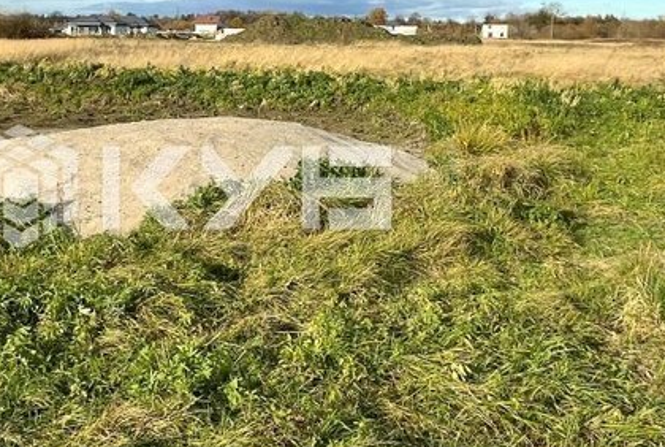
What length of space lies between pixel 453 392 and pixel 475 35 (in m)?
61.9

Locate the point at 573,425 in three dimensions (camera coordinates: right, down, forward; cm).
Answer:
(93, 79, 374)

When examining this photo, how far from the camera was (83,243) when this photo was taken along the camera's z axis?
5559mm

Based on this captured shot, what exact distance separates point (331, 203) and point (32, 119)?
21.7ft

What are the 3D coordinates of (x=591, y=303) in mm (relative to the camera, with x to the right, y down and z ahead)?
(1454, 437, 5322)

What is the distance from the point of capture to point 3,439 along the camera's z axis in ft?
10.2

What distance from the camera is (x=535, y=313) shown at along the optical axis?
5054mm

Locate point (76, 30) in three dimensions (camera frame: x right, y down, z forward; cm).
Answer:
(-2001, -1507, 6240)

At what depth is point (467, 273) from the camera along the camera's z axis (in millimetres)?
5703

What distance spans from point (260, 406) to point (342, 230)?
3.03 m

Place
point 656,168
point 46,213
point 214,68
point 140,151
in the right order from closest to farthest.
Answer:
point 46,213 < point 140,151 < point 656,168 < point 214,68

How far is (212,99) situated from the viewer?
15.6 meters

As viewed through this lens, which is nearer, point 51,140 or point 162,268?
point 162,268

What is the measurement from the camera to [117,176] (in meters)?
6.89

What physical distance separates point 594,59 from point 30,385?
2976 centimetres

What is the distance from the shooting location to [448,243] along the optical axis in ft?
20.5

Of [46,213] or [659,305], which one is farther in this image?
[46,213]

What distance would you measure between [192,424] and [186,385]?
30 cm

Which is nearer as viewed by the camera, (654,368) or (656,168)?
(654,368)

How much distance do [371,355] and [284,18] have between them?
47615 millimetres

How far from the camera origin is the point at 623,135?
1182 centimetres

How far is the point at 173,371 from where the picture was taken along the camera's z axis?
147 inches

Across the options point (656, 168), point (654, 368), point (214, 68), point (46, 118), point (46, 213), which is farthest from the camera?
point (214, 68)
